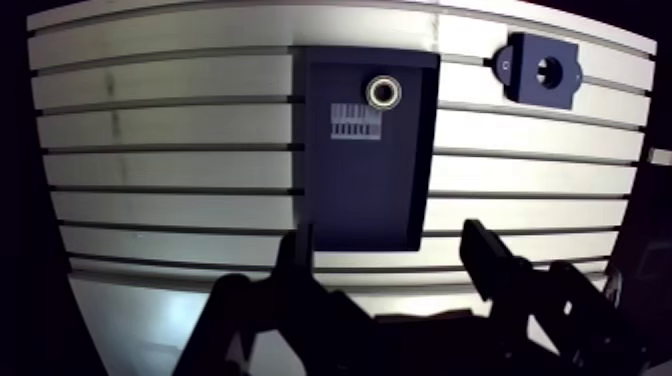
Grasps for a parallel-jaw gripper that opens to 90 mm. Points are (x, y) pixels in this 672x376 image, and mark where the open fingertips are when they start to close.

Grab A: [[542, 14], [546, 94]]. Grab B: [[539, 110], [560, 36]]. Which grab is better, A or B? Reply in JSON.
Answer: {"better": "B", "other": "finger_hits_object"}

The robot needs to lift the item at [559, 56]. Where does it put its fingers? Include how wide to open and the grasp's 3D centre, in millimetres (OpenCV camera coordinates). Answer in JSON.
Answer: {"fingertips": [[536, 110], [542, 30]], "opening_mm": 90, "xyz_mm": [238, -132, 354]}

